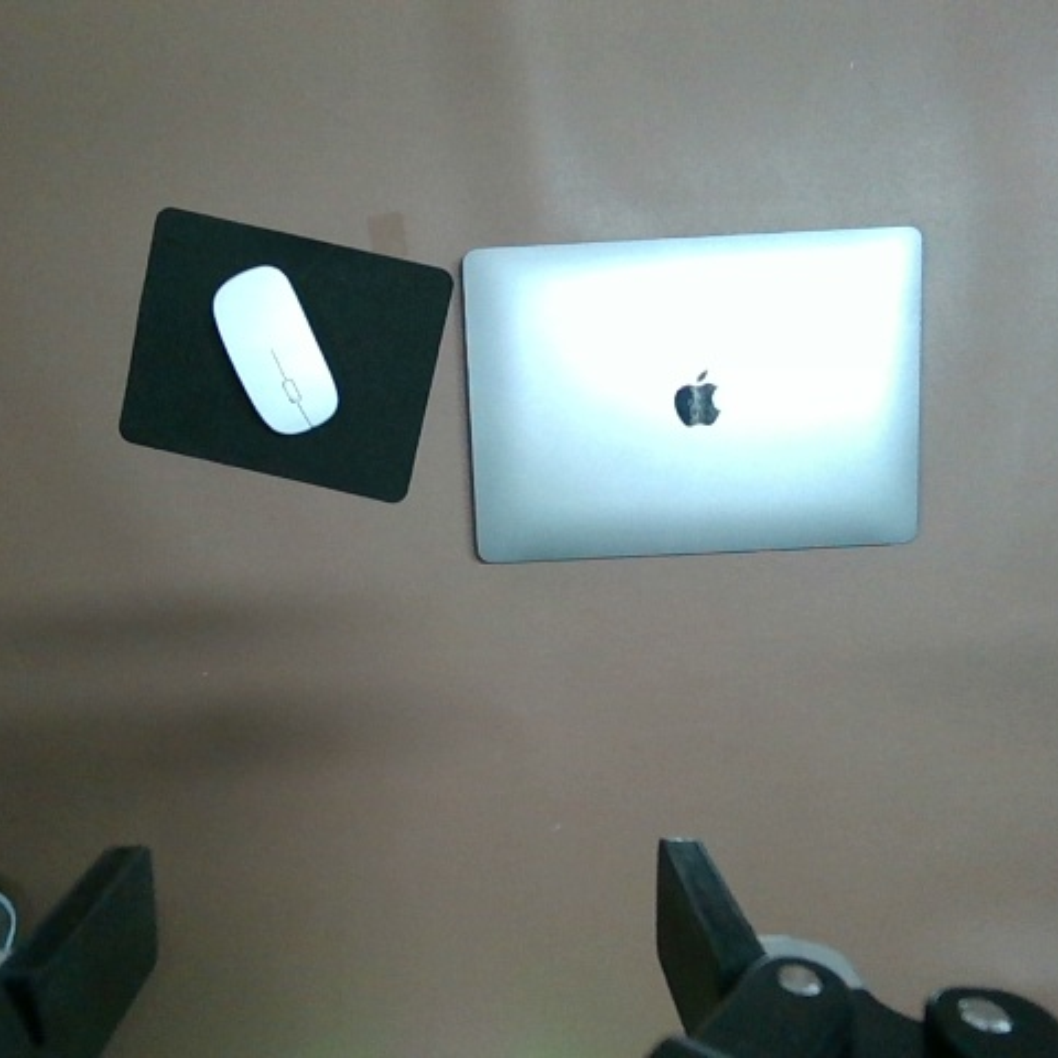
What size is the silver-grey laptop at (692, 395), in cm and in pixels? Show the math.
Real size ≈ 30.2 cm
Edge pixels: (469, 406), (918, 384)
Size in pixels = √((918 − 469)² + (406 − 384)²) = 450 px
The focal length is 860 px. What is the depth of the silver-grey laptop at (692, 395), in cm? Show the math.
Depth = focal length × real size / size in pixels = 860 × 30.2 / 450 = 57.7 cm
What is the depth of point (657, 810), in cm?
62.2
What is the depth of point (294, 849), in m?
0.64
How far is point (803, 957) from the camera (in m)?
0.11
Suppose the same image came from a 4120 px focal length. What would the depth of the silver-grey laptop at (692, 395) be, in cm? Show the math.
Depth = focal length × real size / size in pixels = 4120 × 30.2 / 450 = 276.5 cm
